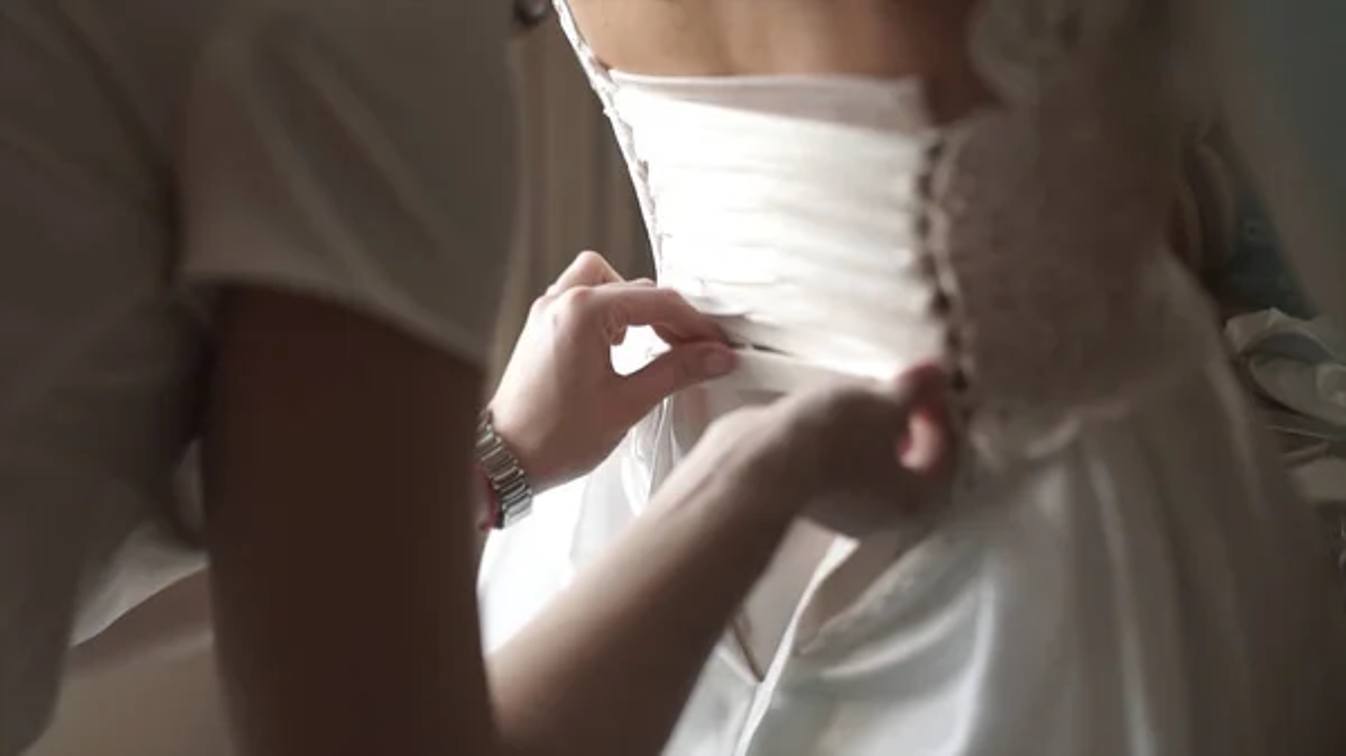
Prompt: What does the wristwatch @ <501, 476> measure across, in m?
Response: 0.020 metres

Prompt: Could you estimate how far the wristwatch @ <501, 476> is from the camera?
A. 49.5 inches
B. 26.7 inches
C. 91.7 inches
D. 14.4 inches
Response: A. 49.5 inches

